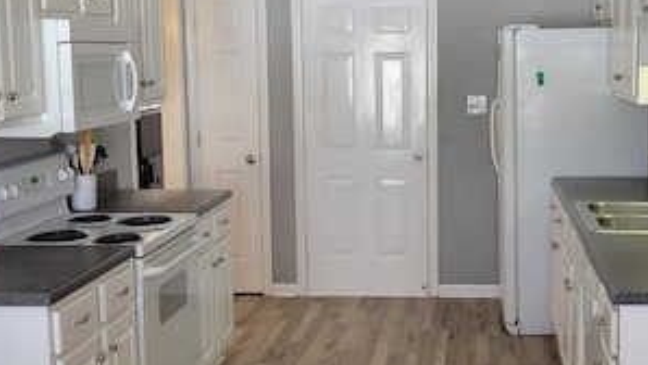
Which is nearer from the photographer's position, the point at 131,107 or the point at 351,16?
the point at 131,107

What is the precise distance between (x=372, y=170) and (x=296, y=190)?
1.74ft

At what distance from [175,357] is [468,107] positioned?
2.93m

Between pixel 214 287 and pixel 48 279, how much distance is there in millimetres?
1664

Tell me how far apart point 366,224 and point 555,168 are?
1627 millimetres

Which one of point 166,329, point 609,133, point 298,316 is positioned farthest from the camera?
point 298,316

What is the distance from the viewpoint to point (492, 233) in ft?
21.2

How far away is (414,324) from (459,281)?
0.73m

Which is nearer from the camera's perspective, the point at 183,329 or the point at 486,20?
the point at 183,329

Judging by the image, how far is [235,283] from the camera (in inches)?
266

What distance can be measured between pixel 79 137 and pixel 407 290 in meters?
2.69

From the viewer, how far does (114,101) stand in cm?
419

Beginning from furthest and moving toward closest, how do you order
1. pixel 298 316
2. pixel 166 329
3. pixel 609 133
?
pixel 298 316
pixel 609 133
pixel 166 329

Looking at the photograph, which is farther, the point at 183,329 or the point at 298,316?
the point at 298,316

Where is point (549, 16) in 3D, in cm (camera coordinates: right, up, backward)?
(145, 108, -620)

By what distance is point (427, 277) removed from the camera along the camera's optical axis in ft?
21.6

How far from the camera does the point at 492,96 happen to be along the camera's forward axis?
635 centimetres

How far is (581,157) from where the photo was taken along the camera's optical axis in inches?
211

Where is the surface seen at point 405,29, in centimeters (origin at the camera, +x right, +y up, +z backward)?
(54, 101, -640)

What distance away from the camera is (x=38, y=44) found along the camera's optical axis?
3692 millimetres

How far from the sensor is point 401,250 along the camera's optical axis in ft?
21.7

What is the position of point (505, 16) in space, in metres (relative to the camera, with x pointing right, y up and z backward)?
(1.18, 1.08, -6.26)

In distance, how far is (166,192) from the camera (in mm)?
5122
